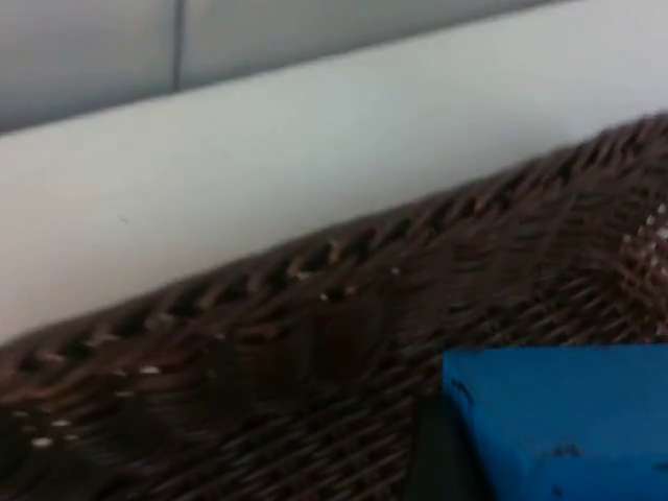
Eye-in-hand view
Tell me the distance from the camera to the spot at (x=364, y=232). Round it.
Roughly 16 cm from the viewpoint.

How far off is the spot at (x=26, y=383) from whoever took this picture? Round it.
13 cm or so.

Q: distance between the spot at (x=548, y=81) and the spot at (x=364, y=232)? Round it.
Roughly 17 cm.

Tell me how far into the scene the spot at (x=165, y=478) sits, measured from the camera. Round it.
The depth is 18 cm.

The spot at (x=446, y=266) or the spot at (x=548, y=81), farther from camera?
The farther one is the spot at (x=548, y=81).

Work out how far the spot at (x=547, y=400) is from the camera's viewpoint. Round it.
9 cm or so.

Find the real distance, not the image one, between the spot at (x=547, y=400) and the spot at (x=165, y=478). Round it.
roughly 13 cm

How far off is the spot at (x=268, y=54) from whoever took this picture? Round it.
The spot at (x=268, y=54) sits about 30 cm away.

